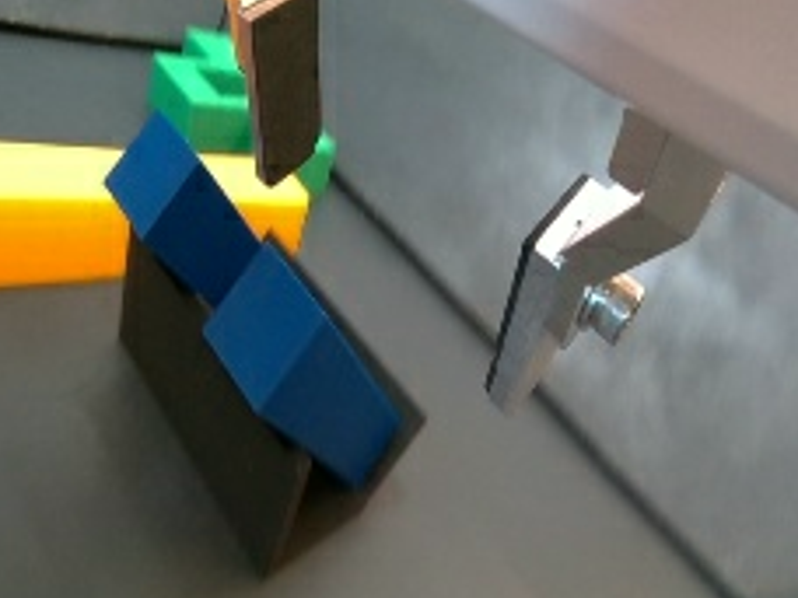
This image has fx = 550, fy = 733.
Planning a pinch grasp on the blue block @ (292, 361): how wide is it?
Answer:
The blue block @ (292, 361) is approximately 1.3 inches in width.
